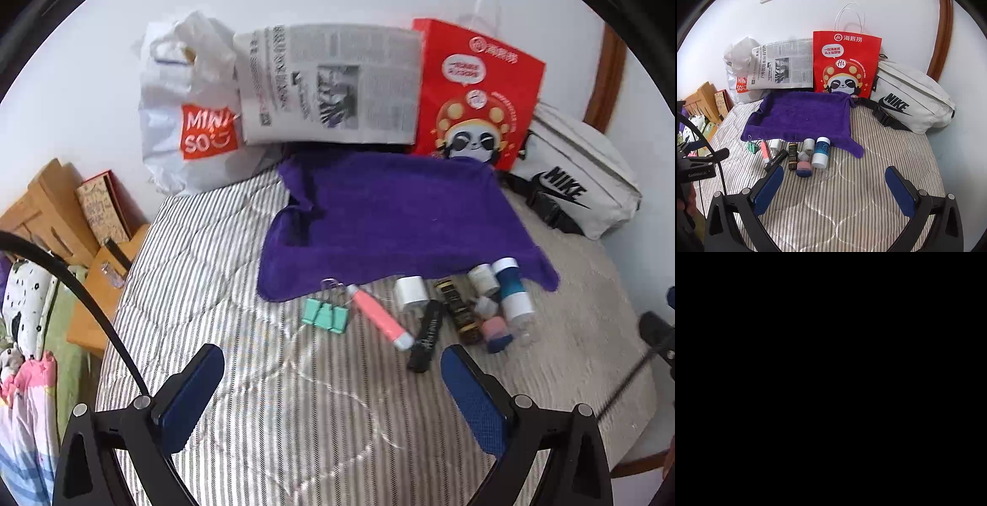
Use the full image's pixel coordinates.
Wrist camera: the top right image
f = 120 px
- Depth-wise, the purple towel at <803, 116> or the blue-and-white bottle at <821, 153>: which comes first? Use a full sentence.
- Of the purple towel at <803, 116> and the blue-and-white bottle at <821, 153>, the camera is closer to the blue-and-white bottle.
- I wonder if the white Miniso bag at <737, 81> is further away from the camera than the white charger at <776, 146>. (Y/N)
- Y.
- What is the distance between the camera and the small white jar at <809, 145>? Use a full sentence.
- The small white jar at <809, 145> is at a depth of 29.8 cm.
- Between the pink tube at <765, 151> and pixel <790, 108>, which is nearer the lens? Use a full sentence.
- Comparing how far pixel <790, 108> and the pink tube at <765, 151> are from the camera, the nearer is the pink tube at <765, 151>.
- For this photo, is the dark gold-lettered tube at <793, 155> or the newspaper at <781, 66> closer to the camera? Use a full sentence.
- Of the dark gold-lettered tube at <793, 155> and the newspaper at <781, 66>, the shallower in depth is the dark gold-lettered tube.
